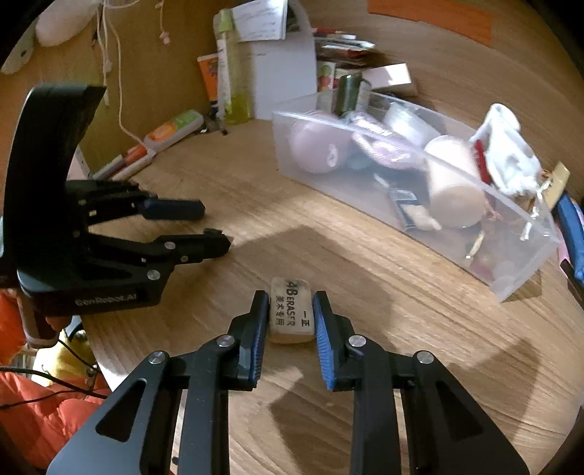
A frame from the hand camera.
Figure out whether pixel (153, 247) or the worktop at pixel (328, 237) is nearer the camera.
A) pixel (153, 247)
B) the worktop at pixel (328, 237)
A
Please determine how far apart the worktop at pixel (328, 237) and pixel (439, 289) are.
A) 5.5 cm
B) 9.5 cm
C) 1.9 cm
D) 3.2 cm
B
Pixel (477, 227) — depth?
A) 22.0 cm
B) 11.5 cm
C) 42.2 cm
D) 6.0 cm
B
